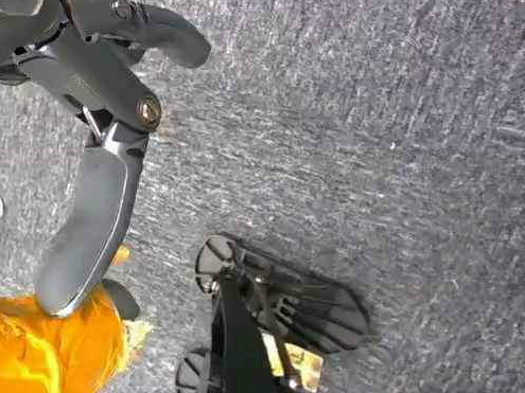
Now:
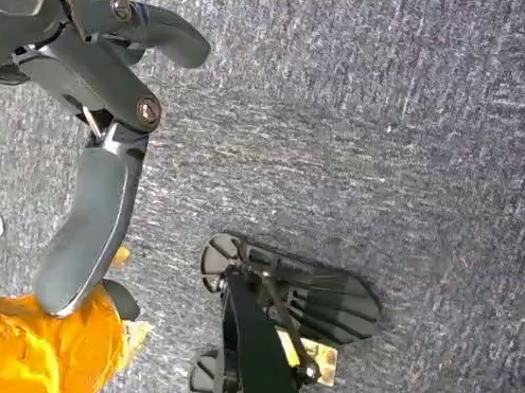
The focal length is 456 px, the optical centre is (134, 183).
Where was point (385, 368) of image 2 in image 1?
[368, 379]
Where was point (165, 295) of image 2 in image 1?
[159, 290]
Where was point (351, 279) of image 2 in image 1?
[342, 290]
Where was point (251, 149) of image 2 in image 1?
[254, 154]
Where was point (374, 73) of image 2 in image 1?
[383, 89]
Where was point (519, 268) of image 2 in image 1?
[508, 294]
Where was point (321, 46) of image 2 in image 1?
[332, 57]
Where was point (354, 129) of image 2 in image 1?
[358, 143]
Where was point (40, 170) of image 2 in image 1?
[43, 156]
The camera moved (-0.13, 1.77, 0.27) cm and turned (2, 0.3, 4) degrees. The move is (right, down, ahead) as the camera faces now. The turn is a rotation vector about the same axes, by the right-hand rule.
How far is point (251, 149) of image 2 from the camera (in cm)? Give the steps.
Match in image 1: (254, 154)
Lens distortion: small
Corrected for the turn = (254, 154) rotated by (-2, -0.3, -4) degrees = (249, 162)
Shift in y = 162 − 149 = 13 px
Pixels from centre = 162 − 183 = -21 px
Depth = (focal length × move down − pixels from centre × move ahead) ÷ shift = (456 × 1.77 − (-21) × 0.27) ÷ 13 = (807.12 − (-5.67)) ÷ 13 = 812.79 ÷ 13 = 62.5 cm
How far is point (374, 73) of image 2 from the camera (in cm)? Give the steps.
Match in image 1: (383, 89)
Lens distortion: small
Corrected for the turn = (383, 89) rotated by (-2, -0.3, -4) degrees = (372, 89)
Shift in y = 89 − 73 = 16 px
Pixels from centre = 89 − 183 = -94 px
Depth = (focal length × move down − pixels from centre × move ahead) ÷ shift = (456 × 1.77 − (-94) × 0.27) ÷ 16 = (807.12 − (-25.38)) ÷ 16 = 832.5 ÷ 16 = 52.0 cm
